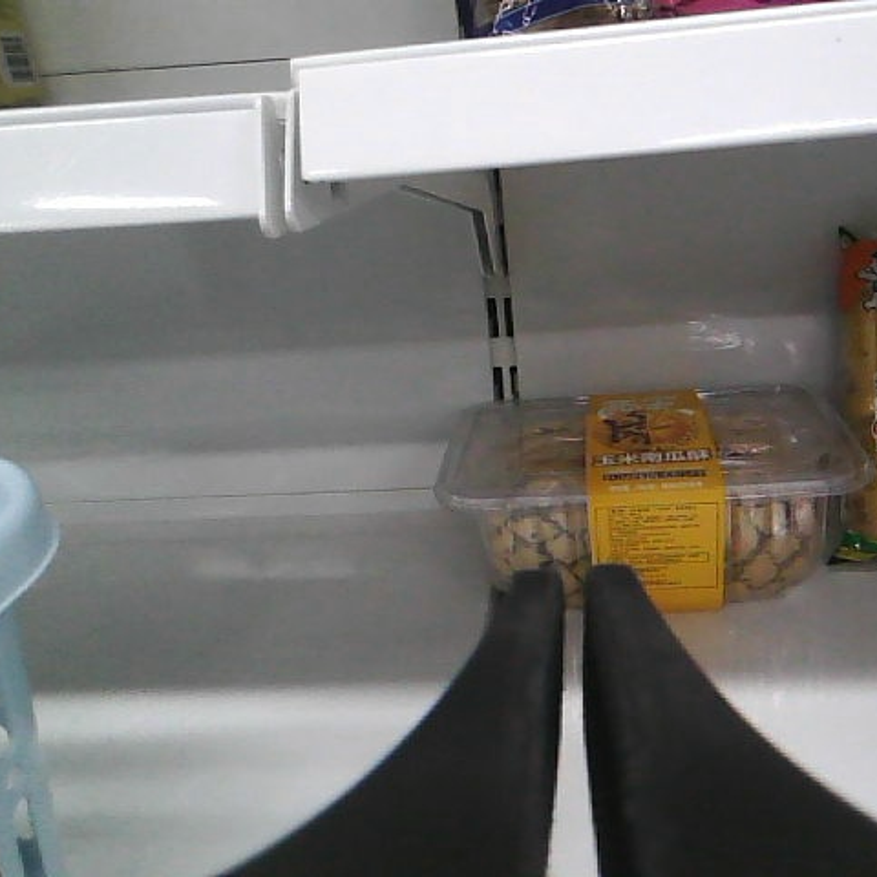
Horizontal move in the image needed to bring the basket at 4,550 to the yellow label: right.
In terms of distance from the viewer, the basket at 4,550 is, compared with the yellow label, closer.
